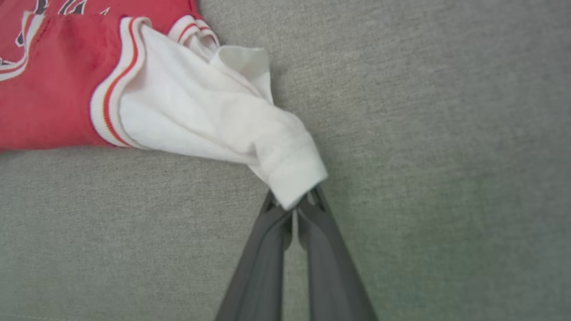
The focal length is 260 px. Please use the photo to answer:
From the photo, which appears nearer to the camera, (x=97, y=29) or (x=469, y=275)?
(x=469, y=275)

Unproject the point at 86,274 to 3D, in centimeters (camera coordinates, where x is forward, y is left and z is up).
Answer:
(15.0, 11.9, -6.8)

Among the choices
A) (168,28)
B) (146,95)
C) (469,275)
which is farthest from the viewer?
(168,28)

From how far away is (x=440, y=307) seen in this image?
3.73 inches

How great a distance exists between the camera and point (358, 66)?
0.384 feet

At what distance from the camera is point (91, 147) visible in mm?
160

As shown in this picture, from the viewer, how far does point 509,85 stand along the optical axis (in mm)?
97

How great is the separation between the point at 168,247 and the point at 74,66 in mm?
108

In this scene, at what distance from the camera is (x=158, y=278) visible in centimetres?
13.4

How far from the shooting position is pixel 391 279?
0.330 ft

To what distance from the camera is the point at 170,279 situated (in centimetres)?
13.2

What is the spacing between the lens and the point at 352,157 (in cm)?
11.1

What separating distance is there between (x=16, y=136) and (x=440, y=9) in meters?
0.250

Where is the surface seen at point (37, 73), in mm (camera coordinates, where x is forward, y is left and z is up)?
(148, 148, 52)

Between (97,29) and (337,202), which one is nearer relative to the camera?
(337,202)

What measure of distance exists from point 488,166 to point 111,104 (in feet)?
0.550

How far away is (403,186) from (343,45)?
7.1 cm

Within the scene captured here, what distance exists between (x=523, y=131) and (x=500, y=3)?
0.057m

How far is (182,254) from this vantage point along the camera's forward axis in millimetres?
130

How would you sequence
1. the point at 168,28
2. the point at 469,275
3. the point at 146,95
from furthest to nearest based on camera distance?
the point at 168,28 > the point at 146,95 > the point at 469,275

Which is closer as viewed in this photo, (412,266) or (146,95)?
(412,266)

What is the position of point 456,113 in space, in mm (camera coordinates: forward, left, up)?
(102, -70, 20)

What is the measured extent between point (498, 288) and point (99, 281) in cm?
19.7
